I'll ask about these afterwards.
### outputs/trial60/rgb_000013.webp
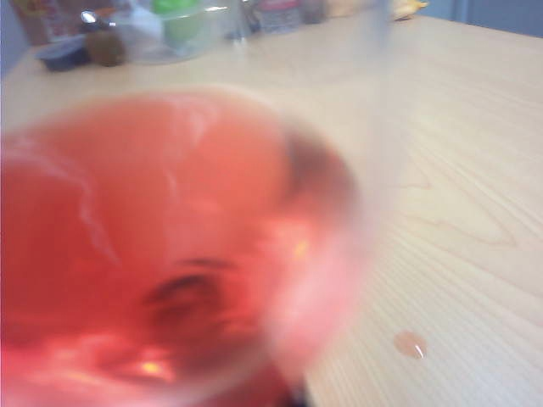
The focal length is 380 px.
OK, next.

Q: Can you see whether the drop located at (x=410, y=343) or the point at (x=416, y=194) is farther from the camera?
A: the point at (x=416, y=194)
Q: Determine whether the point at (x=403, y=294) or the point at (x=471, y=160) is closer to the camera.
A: the point at (x=403, y=294)
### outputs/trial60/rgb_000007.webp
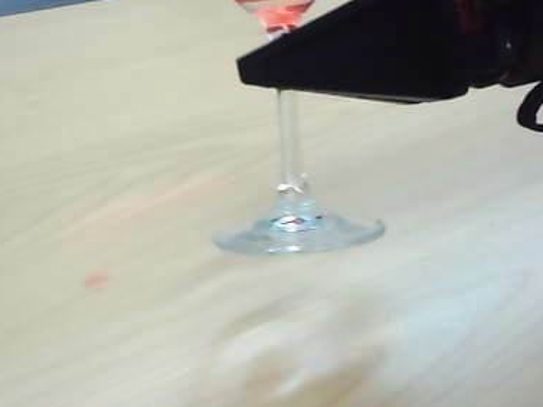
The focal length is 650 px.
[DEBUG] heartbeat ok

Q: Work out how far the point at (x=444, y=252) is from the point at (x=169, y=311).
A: 15.3 cm
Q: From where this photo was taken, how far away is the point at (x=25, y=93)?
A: 51.4 cm
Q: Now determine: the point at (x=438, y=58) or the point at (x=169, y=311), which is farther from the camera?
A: the point at (x=169, y=311)
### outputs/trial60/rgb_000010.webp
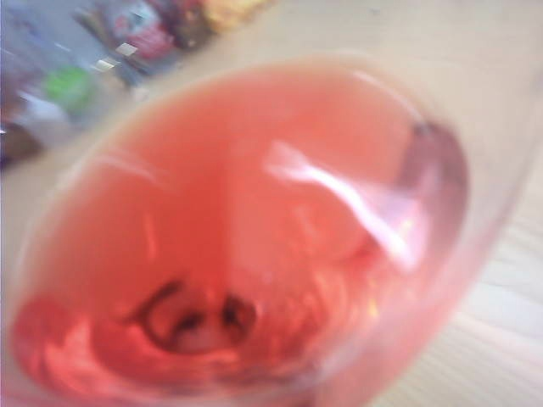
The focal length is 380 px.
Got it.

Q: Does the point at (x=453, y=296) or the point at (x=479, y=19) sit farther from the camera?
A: the point at (x=479, y=19)
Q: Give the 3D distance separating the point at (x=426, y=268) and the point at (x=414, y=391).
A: 6.6 cm
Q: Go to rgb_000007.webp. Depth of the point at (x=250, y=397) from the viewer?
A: 26.7 cm
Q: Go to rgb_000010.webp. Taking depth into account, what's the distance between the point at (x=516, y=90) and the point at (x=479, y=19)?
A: 15.0 cm
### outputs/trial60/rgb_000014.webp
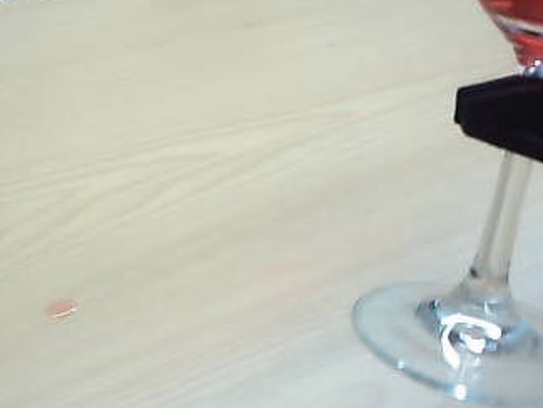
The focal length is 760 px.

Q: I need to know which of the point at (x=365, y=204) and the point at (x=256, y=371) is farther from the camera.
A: the point at (x=365, y=204)
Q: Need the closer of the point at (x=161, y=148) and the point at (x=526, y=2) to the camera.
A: the point at (x=526, y=2)
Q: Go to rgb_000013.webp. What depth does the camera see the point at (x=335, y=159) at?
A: 32.9 cm
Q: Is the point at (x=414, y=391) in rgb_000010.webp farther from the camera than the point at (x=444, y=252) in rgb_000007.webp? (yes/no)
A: no
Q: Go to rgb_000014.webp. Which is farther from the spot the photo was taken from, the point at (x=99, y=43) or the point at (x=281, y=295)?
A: the point at (x=99, y=43)
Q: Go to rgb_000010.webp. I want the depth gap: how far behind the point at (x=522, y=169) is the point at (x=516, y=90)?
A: 5.4 cm
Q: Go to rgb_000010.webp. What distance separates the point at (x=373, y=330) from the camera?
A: 19.6 cm
